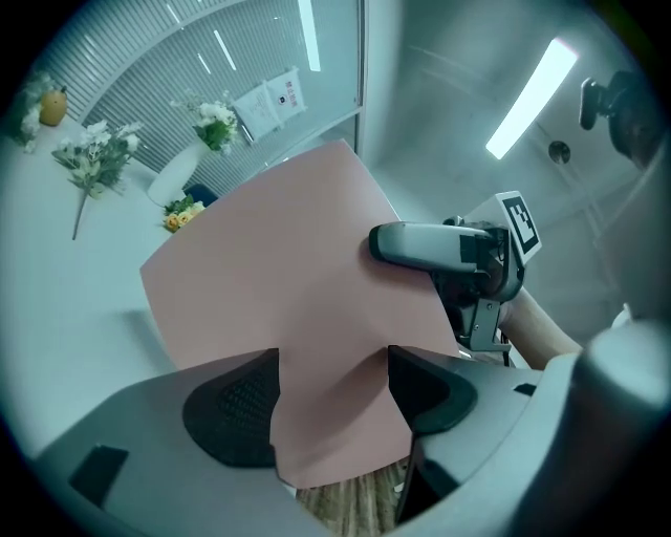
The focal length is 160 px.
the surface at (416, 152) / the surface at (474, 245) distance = 3.13 m
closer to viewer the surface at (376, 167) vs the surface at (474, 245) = the surface at (474, 245)
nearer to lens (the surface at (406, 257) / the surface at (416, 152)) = the surface at (406, 257)
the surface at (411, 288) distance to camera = 0.10 m
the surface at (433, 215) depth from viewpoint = 2.06 m
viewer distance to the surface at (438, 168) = 2.05 m
